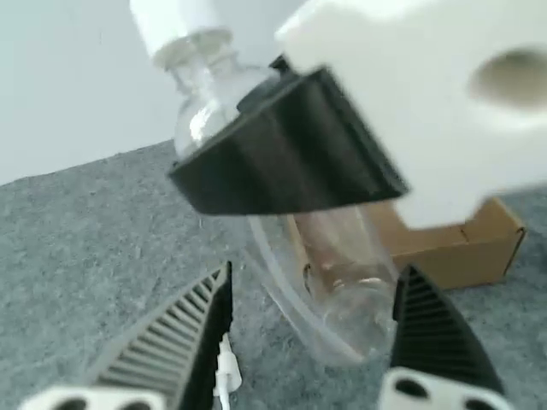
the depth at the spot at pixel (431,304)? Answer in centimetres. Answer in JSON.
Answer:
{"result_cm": 9.8}
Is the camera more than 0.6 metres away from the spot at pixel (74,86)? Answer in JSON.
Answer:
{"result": false}
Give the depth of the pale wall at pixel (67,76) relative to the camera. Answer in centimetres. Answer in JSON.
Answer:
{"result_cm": 42.1}
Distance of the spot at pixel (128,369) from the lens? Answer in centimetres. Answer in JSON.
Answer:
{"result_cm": 8.0}
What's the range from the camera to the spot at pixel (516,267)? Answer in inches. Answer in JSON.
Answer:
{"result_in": 10.3}
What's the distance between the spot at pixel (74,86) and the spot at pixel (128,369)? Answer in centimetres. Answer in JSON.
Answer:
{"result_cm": 42.4}
